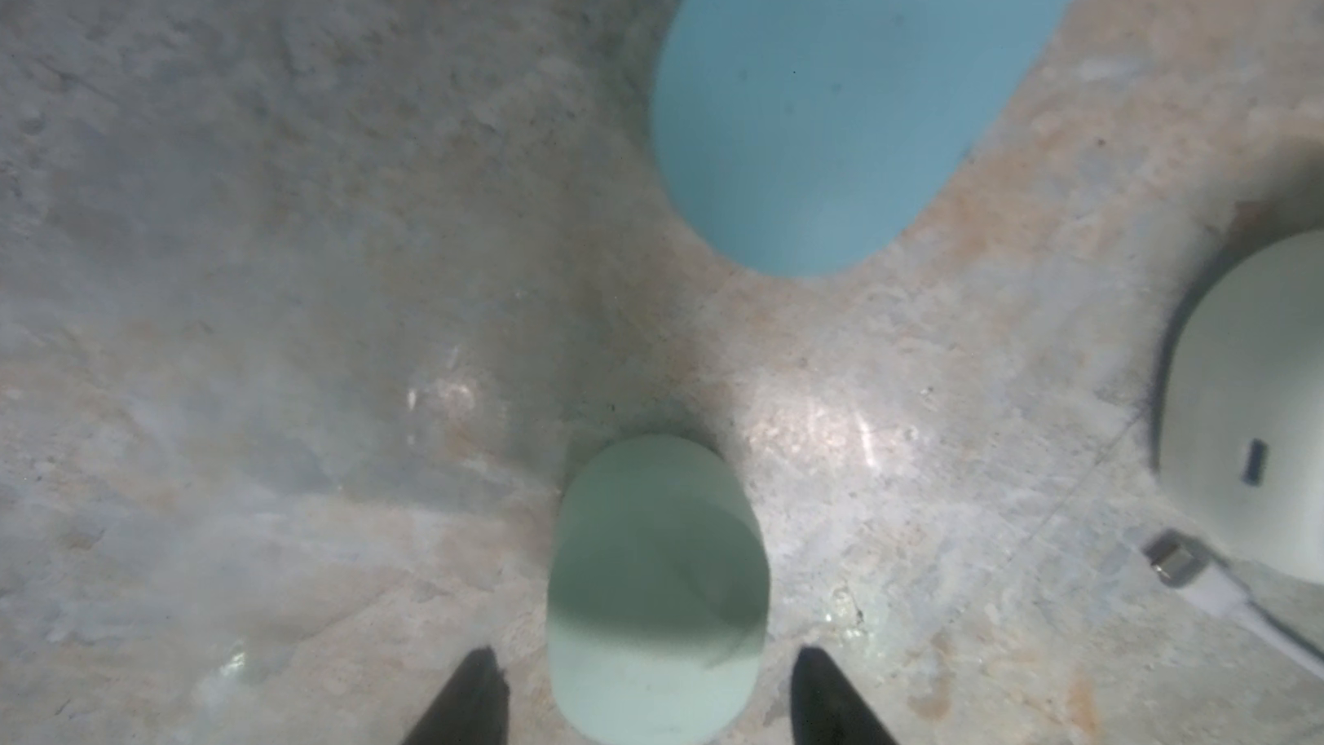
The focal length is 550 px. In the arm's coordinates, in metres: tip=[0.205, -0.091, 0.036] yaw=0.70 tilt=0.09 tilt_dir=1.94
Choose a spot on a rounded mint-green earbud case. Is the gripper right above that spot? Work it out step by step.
Rounded mint-green earbud case: at (655, 595)
Spot straight below the gripper: (643, 656)
Offset right in the image: about 0.002 m
Offset up in the image: about 0.013 m
Image right, in the arm's axes = (cos(yaw), sin(yaw)) = (cos(0.70), sin(0.70)) = (0.765, 0.644)
Image up, in the arm's axes = (-sin(yaw), cos(yaw)) = (-0.644, 0.765)
Move = offset right * image right + offset up * image up = 0.002 * (0.765, 0.644) + 0.013 * (-0.644, 0.765) = (-0.007, 0.011) m
New position = tip + move = (0.205, -0.091) + (-0.007, 0.011) = (0.198, -0.080) m
Length of the move = sqrt((-0.007)^2 + 0.011^2) = 0.013 m
Lined up (within 0.02 m)? 0.013 < 0.02, so yes
